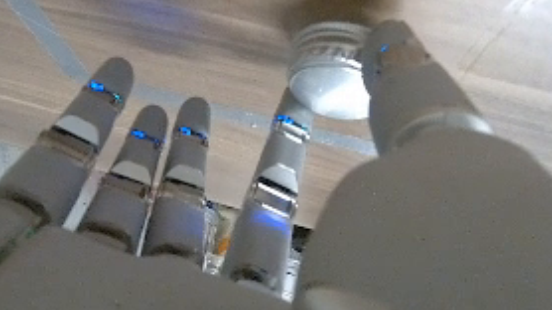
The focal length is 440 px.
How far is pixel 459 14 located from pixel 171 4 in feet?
0.363

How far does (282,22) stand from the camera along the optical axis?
175 mm

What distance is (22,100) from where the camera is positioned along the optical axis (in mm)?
351

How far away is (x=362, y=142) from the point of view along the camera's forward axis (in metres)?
0.255

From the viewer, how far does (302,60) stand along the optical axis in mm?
150

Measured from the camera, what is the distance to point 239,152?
32.8 cm

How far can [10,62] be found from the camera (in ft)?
0.938

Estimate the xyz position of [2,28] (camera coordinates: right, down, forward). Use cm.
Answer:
(-15.5, -6.6, 24.3)

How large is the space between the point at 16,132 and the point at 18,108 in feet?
0.330

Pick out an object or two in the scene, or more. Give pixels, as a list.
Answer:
- silver bottle cap (326,70)

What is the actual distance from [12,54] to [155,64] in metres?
0.111

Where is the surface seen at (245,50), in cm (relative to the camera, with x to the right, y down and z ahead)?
(-1.5, -4.4, 20.0)

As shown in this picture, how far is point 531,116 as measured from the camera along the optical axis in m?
0.190

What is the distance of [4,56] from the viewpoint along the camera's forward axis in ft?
0.916
